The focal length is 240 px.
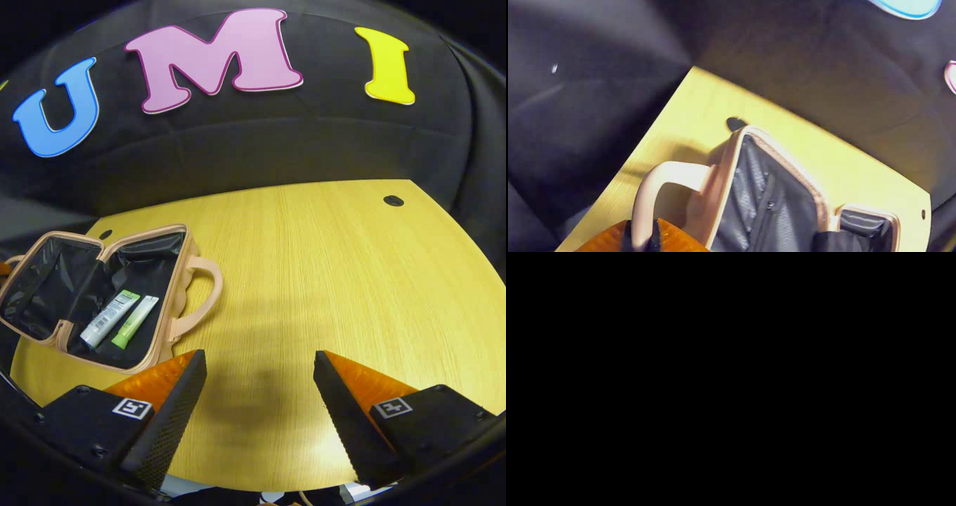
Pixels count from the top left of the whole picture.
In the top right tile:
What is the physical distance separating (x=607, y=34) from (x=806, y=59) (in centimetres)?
36.7

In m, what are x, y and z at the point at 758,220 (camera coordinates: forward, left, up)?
(0.304, -0.046, -0.143)

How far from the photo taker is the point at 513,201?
0.30 metres

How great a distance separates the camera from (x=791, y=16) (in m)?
0.35

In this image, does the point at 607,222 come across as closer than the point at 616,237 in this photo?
No

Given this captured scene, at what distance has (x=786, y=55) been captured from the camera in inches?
16.82

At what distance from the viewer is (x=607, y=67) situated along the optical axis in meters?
0.40

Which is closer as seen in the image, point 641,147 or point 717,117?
point 641,147

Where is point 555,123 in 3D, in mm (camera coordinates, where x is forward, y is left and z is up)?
(373, 339, 2)

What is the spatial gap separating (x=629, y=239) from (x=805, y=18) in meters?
0.40

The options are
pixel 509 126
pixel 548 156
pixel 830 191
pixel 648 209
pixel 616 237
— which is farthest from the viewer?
pixel 830 191

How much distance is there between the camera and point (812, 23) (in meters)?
0.35

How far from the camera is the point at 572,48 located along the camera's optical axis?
0.32 m

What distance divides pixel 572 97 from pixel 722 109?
1.008 ft

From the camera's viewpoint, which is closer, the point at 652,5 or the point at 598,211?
the point at 598,211

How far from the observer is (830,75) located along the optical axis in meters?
0.44

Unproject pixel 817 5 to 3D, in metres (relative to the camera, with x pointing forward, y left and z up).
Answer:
(0.318, -0.154, 0.201)

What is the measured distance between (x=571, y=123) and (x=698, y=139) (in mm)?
267

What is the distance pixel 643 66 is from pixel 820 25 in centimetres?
35.7

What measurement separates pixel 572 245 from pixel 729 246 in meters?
0.18

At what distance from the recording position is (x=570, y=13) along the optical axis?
0.27 metres

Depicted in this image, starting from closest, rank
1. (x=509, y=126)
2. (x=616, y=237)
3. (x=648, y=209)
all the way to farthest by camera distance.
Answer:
(x=616, y=237)
(x=648, y=209)
(x=509, y=126)

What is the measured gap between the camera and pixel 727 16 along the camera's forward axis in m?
0.38
